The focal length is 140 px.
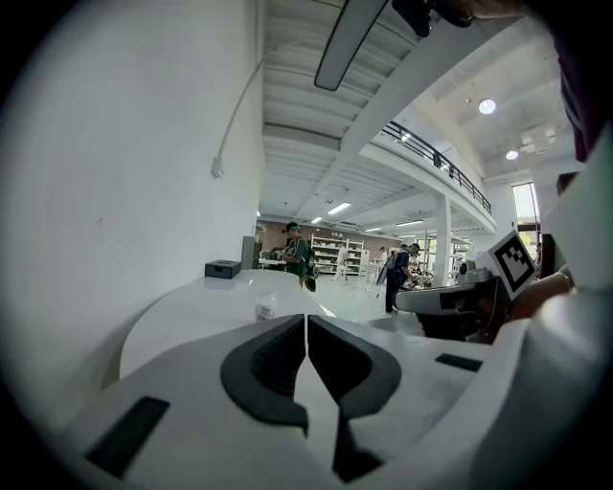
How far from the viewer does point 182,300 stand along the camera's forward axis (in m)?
0.36

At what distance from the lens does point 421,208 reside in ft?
10.99

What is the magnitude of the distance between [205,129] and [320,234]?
3823 millimetres

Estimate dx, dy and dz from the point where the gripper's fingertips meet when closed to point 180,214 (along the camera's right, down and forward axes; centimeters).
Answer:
(-45.9, -16.6, 31.6)

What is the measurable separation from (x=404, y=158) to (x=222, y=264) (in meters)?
2.84

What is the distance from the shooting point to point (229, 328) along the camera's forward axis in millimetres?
292

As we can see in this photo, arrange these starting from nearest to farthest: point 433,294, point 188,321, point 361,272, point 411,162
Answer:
point 433,294 < point 188,321 < point 411,162 < point 361,272

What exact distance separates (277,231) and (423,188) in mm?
3801

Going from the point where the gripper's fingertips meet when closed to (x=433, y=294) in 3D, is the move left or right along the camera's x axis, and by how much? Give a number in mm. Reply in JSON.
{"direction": "right", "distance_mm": 126}

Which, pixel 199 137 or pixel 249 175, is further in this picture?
pixel 249 175

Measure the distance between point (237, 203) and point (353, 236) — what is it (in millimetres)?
3677

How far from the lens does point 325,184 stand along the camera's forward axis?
2903mm

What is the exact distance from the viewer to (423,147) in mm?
2191

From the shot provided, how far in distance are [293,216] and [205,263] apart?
3592mm

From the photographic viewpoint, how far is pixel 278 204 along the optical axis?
12.966 ft

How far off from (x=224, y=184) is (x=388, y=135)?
297.0 cm

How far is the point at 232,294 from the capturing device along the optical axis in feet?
1.68

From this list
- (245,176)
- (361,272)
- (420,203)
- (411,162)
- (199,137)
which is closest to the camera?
(199,137)

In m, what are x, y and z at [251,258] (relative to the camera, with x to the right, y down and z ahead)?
(-0.606, 0.151, 1.584)

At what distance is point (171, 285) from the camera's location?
15.75 inches

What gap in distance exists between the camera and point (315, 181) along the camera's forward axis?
3.10 m

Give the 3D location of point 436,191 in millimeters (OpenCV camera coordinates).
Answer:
(2537, -1041, 2129)

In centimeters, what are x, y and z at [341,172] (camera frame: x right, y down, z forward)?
(72.2, -144.1, 263.1)

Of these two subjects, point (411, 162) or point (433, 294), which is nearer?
point (433, 294)

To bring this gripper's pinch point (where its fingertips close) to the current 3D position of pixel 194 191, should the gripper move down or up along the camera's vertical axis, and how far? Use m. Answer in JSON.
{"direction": "up", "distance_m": 0.277}

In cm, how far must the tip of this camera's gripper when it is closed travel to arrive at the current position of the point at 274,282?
72.4
